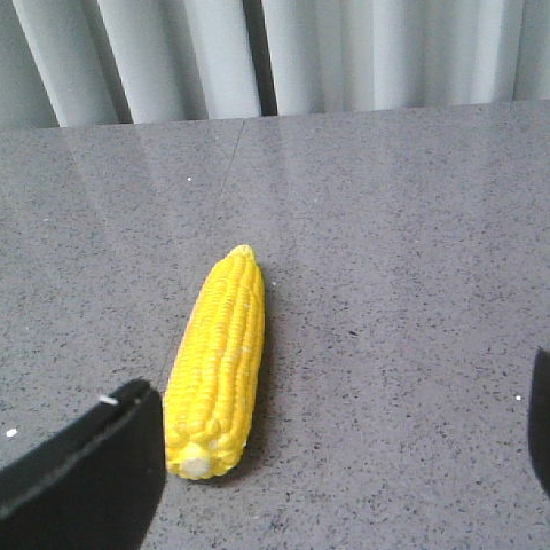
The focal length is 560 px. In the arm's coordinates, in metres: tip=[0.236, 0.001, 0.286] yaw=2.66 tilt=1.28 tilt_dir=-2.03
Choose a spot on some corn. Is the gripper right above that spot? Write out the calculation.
Corn: at (218, 361)
Going straight down, the gripper lands: below the image
Error right in the image ≈ -0.081 m
Error up in the image ≈ 0.136 m
Image right, in the arm's axes = (cos(yaw), sin(yaw)) = (cos(2.66), sin(2.66)) = (-0.886, 0.463)
Image up, in the arm's axes = (-sin(yaw), cos(yaw)) = (-0.463, -0.886)
Move = error right * image right + error up * image up = -0.081 * (-0.886, 0.463) + 0.136 * (-0.463, -0.886) = (0.009, -0.158) m
New position = tip + move = (0.236, 0.001) + (0.009, -0.158) = (0.245, -0.157) m
Distance to move = sqrt(0.009^2 + (-0.158)^2) = 0.158 m
Lined up (within 0.02 m)? 0.158 >= 0.02, so no
